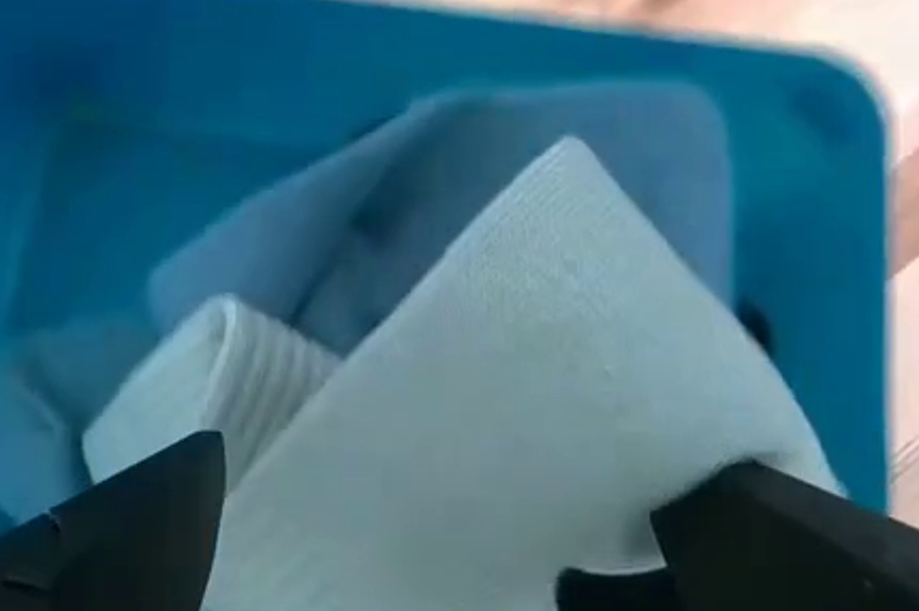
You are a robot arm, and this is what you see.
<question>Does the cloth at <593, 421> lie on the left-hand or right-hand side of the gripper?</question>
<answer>right</answer>
